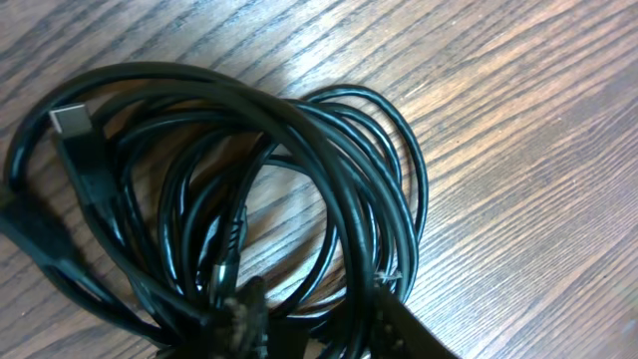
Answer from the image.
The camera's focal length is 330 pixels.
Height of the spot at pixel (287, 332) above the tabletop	1.7 inches
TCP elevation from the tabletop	1.9 inches
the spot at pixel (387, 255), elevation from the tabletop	1.1 inches
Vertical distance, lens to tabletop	5.0 inches
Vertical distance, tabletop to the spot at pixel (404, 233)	1.3 inches
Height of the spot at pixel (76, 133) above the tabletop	0.6 inches
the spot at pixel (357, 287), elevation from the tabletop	2.4 inches
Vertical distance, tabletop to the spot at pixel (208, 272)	0.6 inches
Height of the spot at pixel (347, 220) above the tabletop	2.2 inches
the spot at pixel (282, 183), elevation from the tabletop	0.0 inches
